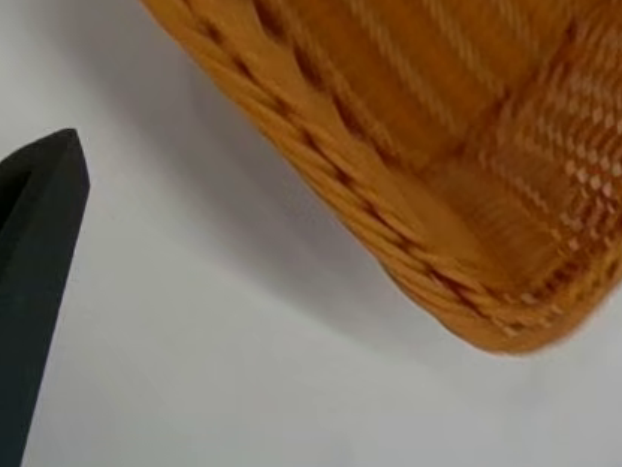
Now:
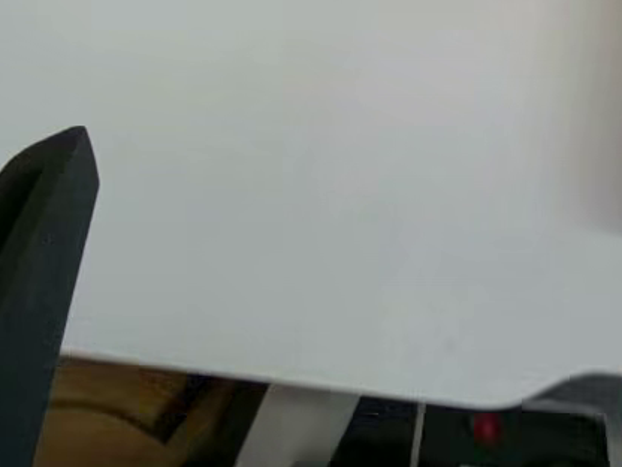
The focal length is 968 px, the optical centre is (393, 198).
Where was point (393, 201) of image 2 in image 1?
[257, 407]
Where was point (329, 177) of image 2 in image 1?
[188, 355]
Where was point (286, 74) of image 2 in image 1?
[178, 211]
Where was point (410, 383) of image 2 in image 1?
out of view
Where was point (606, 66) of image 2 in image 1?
hidden
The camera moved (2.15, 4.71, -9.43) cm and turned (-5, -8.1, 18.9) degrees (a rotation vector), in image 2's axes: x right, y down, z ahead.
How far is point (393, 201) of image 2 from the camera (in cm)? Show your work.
Same point in image 1: (257, 407)
Lens distortion: small
Without the rotation = (257, 407) rotated by (5, 8.1, -18.9) degrees = (453, 330)
Shift in y = 330 − 201 = 129 px
Pixels from centre = 330 − 198 = 132 px
Depth = (focal length × move down − pixels from centre × move ahead) ÷ shift = (968 × 4.71 − 132 × (-9.43)) ÷ 129 = (4559.28 − (-1244.76)) ÷ 129 = 5804.04 ÷ 129 = 45.0 cm
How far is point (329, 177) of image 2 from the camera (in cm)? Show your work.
Same point in image 1: (188, 355)
Lens distortion: small
Without the rotation = (188, 355) rotated by (5, 8.1, -18.9) degrees = (373, 303)
Shift in y = 303 − 177 = 126 px
Pixels from centre = 303 − 198 = 105 px
Depth = (focal length × move down − pixels from centre × move ahead) ÷ shift = (968 × 4.71 − 105 × (-9.43)) ÷ 126 = (4559.28 − (-990.15)) ÷ 126 = 5549.43 ÷ 126 = 44.0 cm
